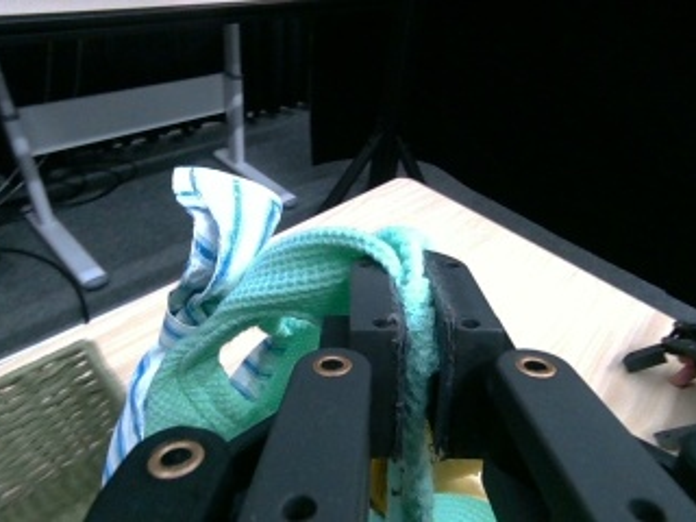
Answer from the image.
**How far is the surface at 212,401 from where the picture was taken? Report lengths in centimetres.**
about 14 cm

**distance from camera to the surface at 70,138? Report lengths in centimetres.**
about 154 cm

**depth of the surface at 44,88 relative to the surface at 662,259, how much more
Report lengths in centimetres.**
about 36 cm

